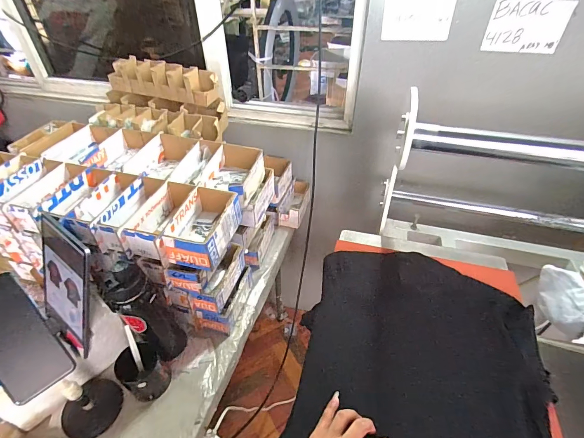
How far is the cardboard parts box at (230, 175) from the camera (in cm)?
76.0
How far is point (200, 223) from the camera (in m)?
0.60
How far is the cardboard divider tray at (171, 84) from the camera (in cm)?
95.1
